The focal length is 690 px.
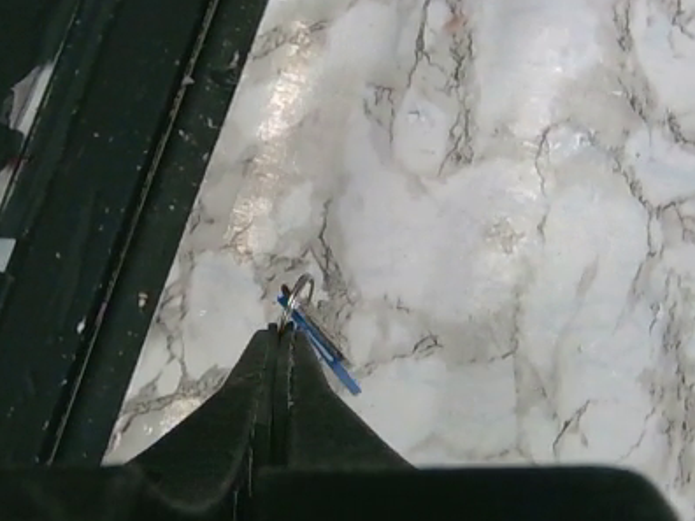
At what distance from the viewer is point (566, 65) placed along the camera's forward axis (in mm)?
330

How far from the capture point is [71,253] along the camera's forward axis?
32.4 cm

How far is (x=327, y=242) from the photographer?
31.9 centimetres

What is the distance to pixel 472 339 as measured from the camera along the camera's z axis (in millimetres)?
310

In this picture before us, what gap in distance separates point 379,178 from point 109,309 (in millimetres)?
142

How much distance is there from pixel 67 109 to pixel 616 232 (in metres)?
0.268

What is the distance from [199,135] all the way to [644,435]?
0.243 metres

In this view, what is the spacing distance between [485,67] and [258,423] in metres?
0.273

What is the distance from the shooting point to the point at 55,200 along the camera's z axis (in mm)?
327

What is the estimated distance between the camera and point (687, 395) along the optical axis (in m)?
0.304

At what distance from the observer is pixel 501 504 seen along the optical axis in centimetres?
3.3

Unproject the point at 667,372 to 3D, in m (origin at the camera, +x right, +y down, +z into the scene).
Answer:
(0.139, 0.049, 0.305)

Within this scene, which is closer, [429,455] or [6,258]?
[429,455]

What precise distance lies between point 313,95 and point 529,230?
4.71 inches

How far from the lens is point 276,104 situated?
1.086 ft

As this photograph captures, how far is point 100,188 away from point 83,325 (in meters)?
0.067

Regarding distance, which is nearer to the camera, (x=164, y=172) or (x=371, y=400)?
(x=371, y=400)

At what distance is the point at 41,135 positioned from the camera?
33.1 cm

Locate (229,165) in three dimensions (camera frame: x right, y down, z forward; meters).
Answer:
(-0.057, -0.045, 0.327)

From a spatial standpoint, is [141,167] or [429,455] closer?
[429,455]

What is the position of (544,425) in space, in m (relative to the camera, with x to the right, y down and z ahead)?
(0.085, 0.071, 0.303)
